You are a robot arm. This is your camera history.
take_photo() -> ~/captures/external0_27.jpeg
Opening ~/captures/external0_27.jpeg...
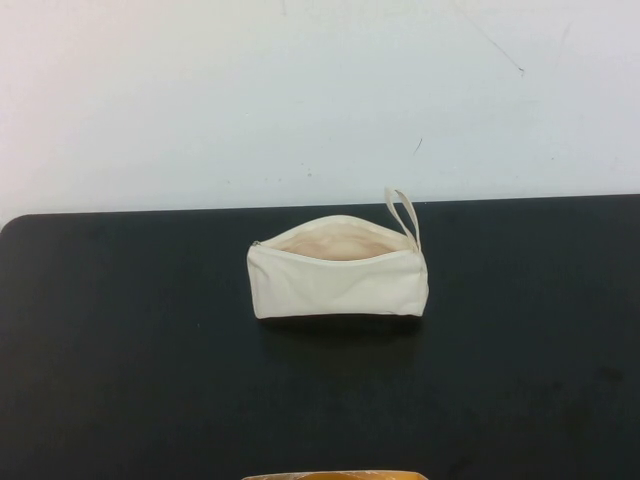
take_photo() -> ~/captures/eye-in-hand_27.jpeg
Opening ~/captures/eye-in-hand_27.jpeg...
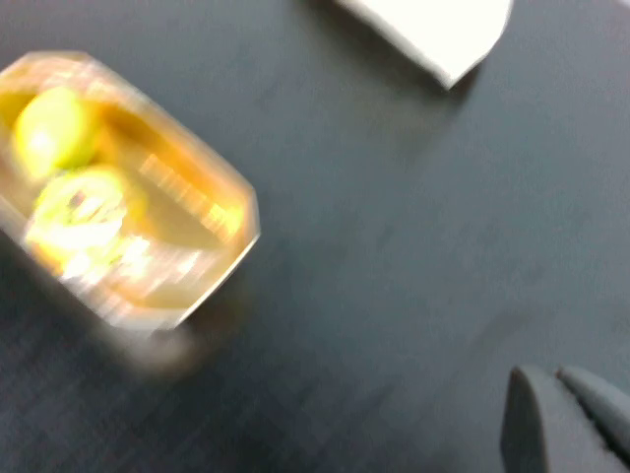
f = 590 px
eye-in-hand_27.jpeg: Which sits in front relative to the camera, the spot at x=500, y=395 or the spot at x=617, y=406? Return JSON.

{"answer": "spot at x=617, y=406"}

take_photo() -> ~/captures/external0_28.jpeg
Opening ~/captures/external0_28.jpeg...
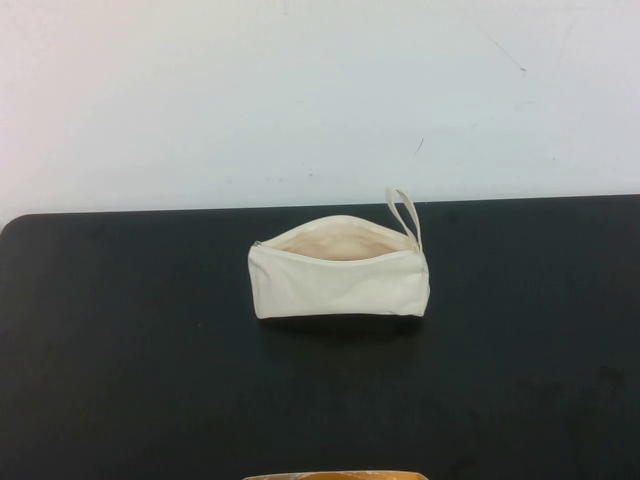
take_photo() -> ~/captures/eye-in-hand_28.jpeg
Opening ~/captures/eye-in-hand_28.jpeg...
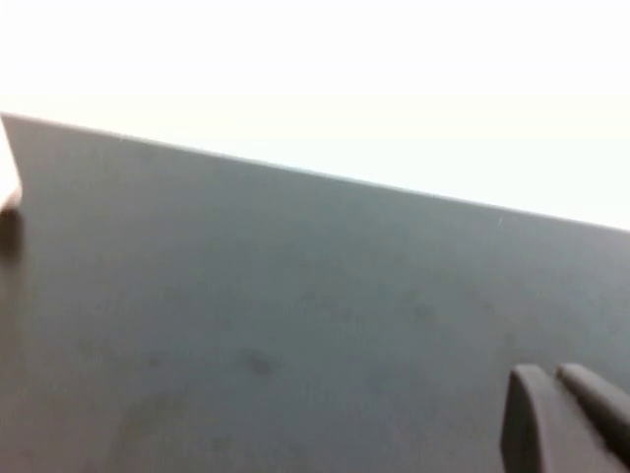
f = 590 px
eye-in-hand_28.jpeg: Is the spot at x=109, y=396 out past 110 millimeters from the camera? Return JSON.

{"answer": true}

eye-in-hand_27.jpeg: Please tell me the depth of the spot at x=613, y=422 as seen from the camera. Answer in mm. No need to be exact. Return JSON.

{"answer_mm": 93}

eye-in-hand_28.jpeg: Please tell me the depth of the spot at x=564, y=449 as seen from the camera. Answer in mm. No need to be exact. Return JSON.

{"answer_mm": 84}

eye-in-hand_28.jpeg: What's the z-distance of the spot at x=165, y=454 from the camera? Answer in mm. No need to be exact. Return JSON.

{"answer_mm": 231}

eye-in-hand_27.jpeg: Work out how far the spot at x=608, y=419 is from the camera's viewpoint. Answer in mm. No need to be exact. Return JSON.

{"answer_mm": 93}

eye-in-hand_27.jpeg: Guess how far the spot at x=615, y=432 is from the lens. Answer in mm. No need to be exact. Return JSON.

{"answer_mm": 90}

